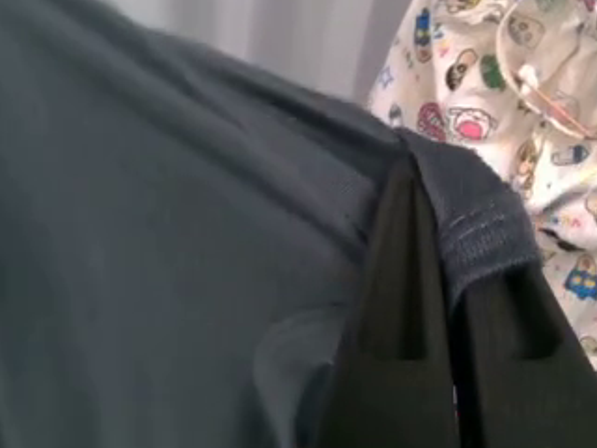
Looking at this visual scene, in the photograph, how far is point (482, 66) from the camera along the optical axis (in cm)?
60.3

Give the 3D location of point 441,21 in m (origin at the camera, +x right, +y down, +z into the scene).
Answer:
(0.155, -0.221, 0.634)

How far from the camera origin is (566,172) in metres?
0.570

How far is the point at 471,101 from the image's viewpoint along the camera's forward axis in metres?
0.621

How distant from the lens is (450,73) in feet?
2.092

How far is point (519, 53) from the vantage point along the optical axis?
60.4 centimetres

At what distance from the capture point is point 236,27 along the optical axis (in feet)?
4.109

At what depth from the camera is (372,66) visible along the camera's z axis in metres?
1.278

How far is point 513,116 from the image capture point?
1.936 feet

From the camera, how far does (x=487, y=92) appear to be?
0.604 m
